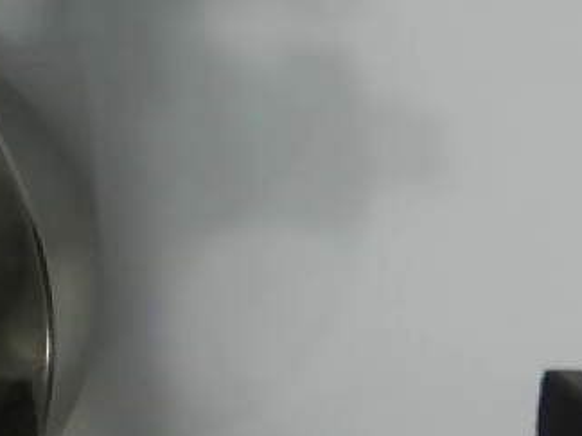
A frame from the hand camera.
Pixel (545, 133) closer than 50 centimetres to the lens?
yep
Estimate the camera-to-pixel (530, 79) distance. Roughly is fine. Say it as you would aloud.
twenty-nine centimetres
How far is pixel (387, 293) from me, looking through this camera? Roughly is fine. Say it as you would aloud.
thirty-one centimetres
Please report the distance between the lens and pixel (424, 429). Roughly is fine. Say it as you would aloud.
thirty-one centimetres
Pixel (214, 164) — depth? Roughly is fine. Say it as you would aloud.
thirty-one centimetres
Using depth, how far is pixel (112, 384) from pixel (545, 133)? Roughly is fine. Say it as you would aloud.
seventeen centimetres
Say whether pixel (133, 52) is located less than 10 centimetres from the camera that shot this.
nope
